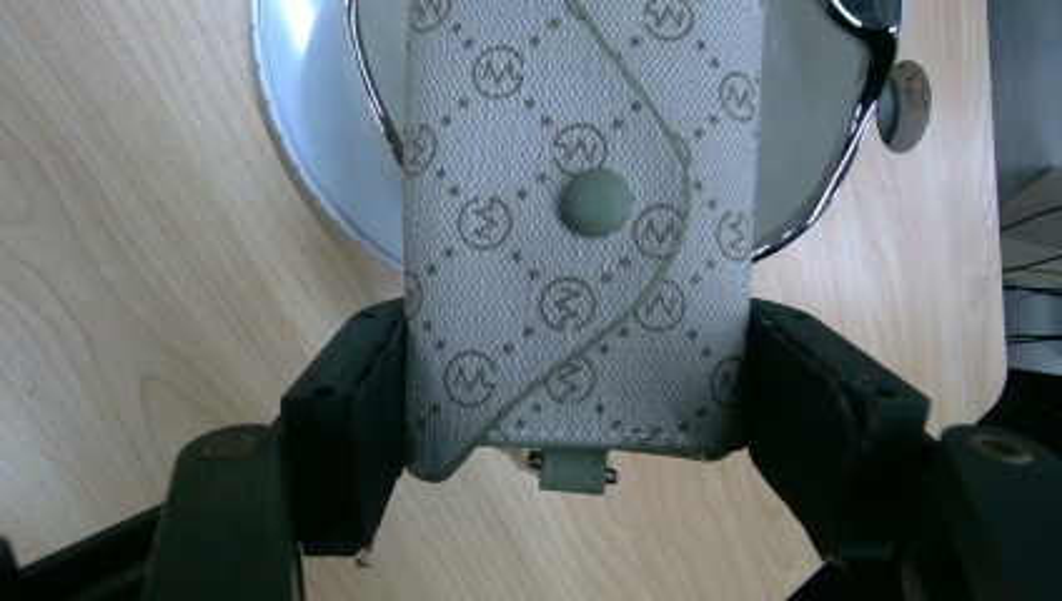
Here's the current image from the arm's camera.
Q: Which half of the photo should I crop off to keep the part of the bowl seen at 827,176, left or right?
A: left
Q: If a spotlight crossed the photo starting at the right edge, would it light the bowl seen at 827,176 before or after lighting the centre?
A: before
